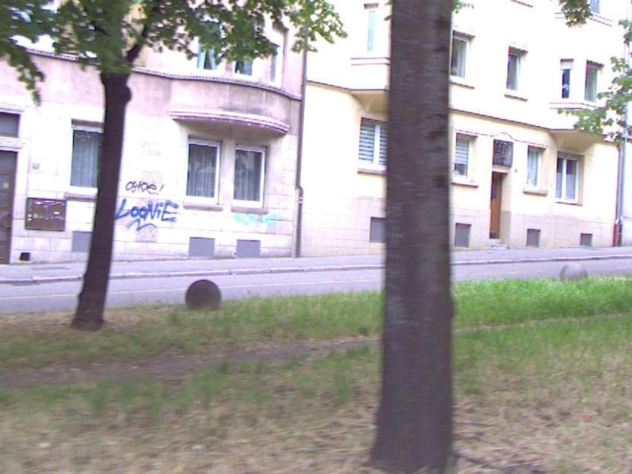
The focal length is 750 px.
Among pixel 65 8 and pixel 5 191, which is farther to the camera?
pixel 5 191

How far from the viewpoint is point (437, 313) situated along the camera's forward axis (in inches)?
143

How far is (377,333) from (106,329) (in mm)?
2861

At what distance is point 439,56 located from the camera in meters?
3.42

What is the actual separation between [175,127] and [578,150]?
58.3 feet

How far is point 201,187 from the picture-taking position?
20737 millimetres

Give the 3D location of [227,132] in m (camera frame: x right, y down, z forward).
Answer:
(-2.46, -2.77, 20.48)

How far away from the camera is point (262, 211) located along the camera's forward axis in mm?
21295

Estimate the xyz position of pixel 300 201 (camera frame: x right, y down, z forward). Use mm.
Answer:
(-477, -1024, 22022)

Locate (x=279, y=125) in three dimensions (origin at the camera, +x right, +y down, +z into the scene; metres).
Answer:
(-1.06, -3.08, 21.29)

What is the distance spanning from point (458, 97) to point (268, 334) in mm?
19840

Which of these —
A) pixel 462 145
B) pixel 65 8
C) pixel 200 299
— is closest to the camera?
pixel 65 8

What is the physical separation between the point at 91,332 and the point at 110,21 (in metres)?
2.93

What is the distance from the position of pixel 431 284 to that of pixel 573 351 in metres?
3.81

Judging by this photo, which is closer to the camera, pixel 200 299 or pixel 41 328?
pixel 41 328

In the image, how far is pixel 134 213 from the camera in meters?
18.9

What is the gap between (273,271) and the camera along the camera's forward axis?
1665 centimetres

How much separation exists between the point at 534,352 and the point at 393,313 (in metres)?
3.53

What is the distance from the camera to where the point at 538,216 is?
28896 mm

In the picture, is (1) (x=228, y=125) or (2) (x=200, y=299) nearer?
(2) (x=200, y=299)

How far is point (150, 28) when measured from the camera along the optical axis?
7.62 metres

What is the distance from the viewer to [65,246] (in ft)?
58.8

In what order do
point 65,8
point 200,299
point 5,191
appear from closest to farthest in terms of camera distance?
1. point 65,8
2. point 200,299
3. point 5,191
